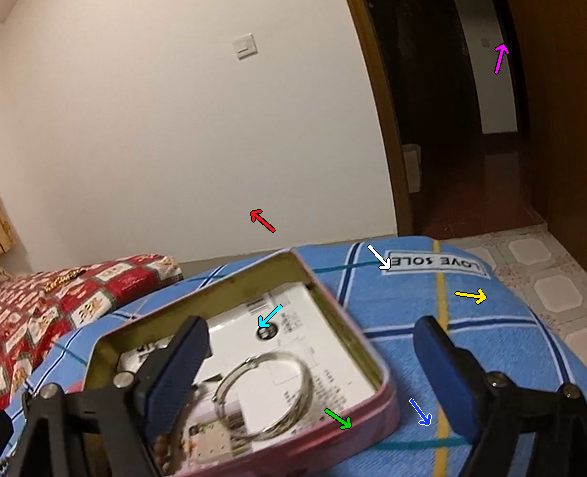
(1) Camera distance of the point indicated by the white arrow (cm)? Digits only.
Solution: 24.1
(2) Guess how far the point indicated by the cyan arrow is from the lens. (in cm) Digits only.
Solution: 23.1
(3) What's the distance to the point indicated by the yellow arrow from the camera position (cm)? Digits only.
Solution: 17.9
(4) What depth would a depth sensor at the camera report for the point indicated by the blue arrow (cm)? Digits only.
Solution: 12.1
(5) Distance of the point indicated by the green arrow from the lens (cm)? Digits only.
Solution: 10.6
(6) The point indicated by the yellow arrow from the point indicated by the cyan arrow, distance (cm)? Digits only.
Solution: 17.7
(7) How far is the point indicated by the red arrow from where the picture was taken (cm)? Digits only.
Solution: 137.4
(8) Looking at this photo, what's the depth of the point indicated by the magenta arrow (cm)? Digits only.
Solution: 171.2
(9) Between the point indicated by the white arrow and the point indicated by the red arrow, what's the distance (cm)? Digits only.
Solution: 117.4
